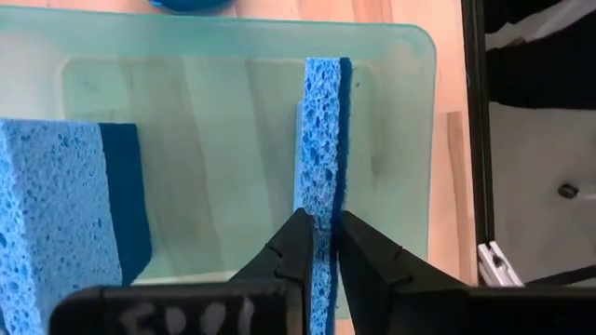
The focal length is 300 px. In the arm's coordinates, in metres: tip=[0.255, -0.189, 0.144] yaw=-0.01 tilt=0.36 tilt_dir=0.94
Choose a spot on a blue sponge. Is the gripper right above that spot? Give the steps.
Blue sponge: pixel (324, 130)
Spot straight below the gripper: (276, 184)
Gap right in the image ≈ -0.003 m
Gap up in the image ≈ 0.033 m
Image right, in the arm's axes = (cos(yaw), sin(yaw)) = (cos(-0.01), sin(-0.01)) = (1.000, -0.010)
Image up, in the arm's axes = (-sin(yaw), cos(yaw)) = (0.010, 1.000)
Move = gap right × image right + gap up × image up = -0.003 × (1.000, -0.010) + 0.033 × (0.010, 1.000) = (-0.003, 0.033) m
Goal = tip + move = (0.255, -0.189) + (-0.003, 0.033) = (0.252, -0.156) m
Length of the move = √((-0.003)² + 0.033²) = 0.033 m
Lined up (within 0.02 m)? 0.033 ≥ 0.02, so no
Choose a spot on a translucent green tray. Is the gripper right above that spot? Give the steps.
Translucent green tray: pixel (223, 140)
Spot straight below the gripper: (276, 184)
Gap right in the image ≈ -0.040 m
Gap up in the image ≈ 0.037 m
Image right, in the arm's axes = (cos(yaw), sin(yaw)) = (cos(-0.01), sin(-0.01)) = (1.000, -0.010)
Image up, in the arm's axes = (-sin(yaw), cos(yaw)) = (0.010, 1.000)
Move = gap right × image right + gap up × image up = -0.040 × (1.000, -0.010) + 0.037 × (0.010, 1.000) = (-0.040, 0.037) m
Goal = tip + move = (0.255, -0.189) + (-0.040, 0.037) = (0.215, -0.152) m
Length of the move = √((-0.040)² + 0.037²) = 0.054 m
Lined up (within 0.02 m)? 0.054 ≥ 0.02, so no
